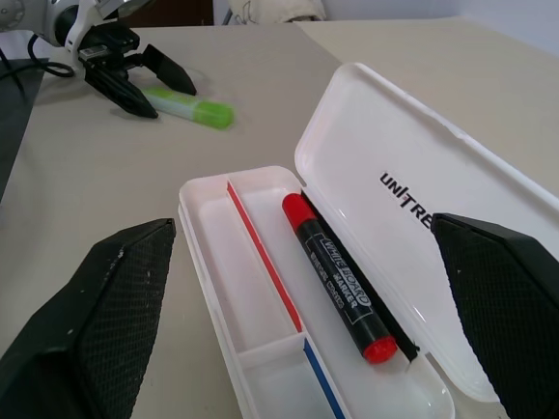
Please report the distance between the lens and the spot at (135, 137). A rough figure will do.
Roughly 34 centimetres.
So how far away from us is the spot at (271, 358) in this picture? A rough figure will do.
Roughly 19 centimetres.
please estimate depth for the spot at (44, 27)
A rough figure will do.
Roughly 37 centimetres.
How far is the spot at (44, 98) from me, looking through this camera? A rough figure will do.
Roughly 38 centimetres.
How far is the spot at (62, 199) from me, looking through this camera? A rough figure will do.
Roughly 27 centimetres.
